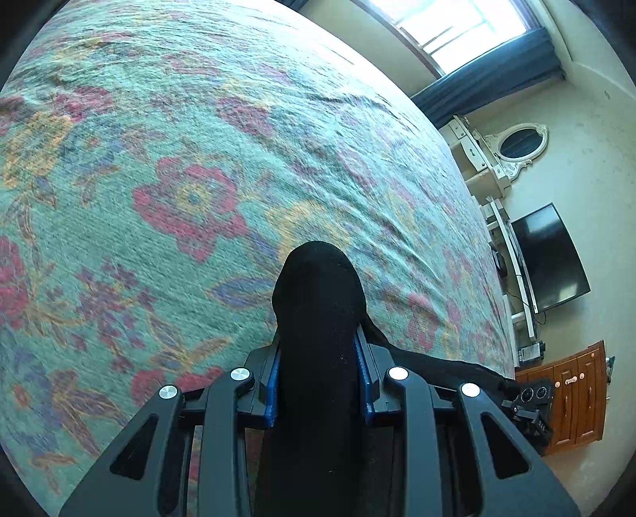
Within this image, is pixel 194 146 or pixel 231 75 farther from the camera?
pixel 231 75

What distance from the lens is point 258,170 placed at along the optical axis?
181 mm

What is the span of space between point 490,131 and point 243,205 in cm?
339.1

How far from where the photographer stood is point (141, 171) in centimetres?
11.6

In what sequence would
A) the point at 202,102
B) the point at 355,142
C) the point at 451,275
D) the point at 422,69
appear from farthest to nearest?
the point at 422,69 → the point at 451,275 → the point at 355,142 → the point at 202,102

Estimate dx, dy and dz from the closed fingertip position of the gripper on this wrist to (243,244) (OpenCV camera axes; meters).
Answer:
(-0.047, -0.048, 0.018)

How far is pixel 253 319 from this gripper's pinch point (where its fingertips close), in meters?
0.038

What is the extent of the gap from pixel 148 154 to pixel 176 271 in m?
0.087

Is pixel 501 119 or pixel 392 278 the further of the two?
pixel 501 119

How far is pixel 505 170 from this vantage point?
189.3 centimetres

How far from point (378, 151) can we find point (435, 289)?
243mm

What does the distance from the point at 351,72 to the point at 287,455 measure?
79.1 centimetres

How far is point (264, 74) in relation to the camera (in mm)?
256

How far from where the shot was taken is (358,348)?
97 mm

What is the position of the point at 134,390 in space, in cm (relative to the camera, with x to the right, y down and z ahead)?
(-8.6, 5.8, 7.9)

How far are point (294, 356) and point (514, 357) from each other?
1793mm

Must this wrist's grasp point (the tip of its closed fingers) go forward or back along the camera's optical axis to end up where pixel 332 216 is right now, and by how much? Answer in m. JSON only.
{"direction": "forward", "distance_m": 0.087}

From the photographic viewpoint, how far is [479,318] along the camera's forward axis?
42.3 centimetres

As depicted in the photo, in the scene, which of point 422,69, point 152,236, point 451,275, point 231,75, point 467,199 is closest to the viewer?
point 152,236

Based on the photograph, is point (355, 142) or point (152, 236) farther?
point (355, 142)

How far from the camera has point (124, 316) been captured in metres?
0.089

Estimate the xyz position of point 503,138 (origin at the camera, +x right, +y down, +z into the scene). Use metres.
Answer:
(2.195, -1.508, 1.970)

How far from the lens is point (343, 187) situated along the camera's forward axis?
0.818ft

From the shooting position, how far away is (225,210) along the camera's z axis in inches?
5.86

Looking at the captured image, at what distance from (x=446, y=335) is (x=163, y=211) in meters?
0.344

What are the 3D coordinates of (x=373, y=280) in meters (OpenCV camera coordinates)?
(0.050, 0.013, 0.219)

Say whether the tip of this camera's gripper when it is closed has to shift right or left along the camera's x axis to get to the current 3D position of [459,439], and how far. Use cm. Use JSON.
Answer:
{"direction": "right", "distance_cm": 4.3}
